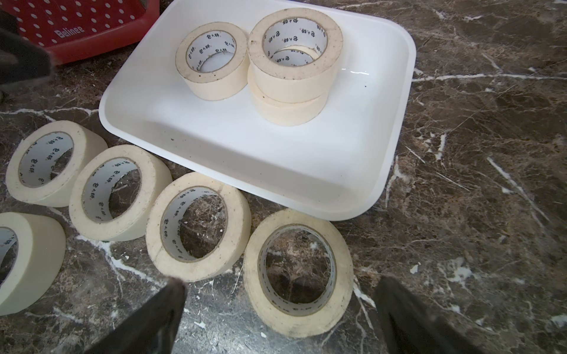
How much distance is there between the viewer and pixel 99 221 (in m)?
0.24

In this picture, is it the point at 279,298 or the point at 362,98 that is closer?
the point at 279,298

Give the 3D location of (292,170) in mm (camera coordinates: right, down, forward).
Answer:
(14, -6, 271)

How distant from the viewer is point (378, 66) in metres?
0.28

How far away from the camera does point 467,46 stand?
1.016ft

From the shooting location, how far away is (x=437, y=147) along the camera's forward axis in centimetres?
26.4

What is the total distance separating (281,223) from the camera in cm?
21.7

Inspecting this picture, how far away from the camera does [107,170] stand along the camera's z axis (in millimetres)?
274

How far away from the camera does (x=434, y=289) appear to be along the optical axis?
215 mm

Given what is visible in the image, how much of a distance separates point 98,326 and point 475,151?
1.680 ft

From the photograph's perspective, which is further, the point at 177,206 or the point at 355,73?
the point at 355,73

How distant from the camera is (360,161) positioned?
10.39 inches

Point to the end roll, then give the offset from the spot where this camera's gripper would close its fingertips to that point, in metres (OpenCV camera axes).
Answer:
[294,326], offset (0.011, 0.082, 0.091)

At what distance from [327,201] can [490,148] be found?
220 millimetres

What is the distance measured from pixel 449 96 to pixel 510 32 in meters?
0.16

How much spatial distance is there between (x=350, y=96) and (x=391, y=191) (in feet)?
0.47

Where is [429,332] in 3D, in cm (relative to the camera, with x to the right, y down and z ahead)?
(4.7, 4.7, 6.4)

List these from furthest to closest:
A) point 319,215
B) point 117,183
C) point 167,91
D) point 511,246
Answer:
point 167,91 > point 117,183 > point 511,246 > point 319,215
